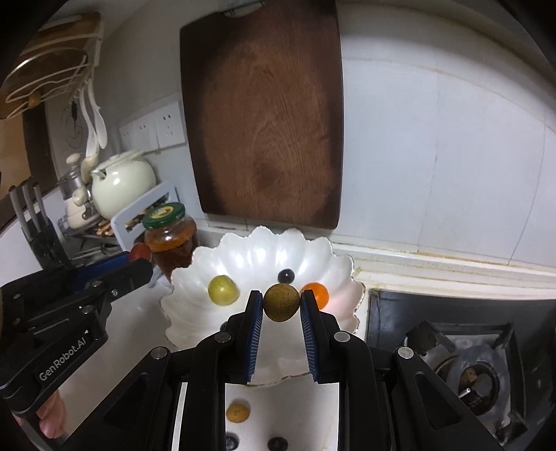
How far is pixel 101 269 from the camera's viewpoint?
11.1cm

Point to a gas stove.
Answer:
(469, 375)

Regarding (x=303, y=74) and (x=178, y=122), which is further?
(x=178, y=122)

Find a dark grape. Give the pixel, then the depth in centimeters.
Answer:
(286,276), 35.2 centimeters

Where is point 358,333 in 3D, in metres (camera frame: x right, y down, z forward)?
(0.112, 0.139, 0.275)

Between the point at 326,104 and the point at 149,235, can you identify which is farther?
the point at 149,235

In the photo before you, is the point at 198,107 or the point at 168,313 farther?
the point at 198,107

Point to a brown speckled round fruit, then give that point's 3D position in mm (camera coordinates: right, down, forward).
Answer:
(281, 303), at (0, 37, 118)

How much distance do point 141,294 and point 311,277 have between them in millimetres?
345

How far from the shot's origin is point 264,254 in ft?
1.301

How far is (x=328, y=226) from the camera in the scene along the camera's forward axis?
13.12 inches

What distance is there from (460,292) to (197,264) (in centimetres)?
49.4

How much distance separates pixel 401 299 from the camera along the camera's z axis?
0.309 meters

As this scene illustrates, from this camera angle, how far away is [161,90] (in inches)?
12.32

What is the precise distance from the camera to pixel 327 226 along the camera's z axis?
33.4 cm

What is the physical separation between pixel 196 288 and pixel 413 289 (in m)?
0.378

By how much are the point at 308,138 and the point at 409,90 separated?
0.558 feet

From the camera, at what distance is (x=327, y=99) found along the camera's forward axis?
232 mm

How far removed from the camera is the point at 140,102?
0.341 m

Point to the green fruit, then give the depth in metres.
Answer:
(223, 290), 0.310 metres

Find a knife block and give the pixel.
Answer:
(42, 239)

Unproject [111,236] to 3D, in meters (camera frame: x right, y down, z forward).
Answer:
(-0.335, -0.004, 0.325)

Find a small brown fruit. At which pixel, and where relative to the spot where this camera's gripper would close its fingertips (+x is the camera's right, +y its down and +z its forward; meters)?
(238,412), offset (-0.049, 0.158, 0.048)
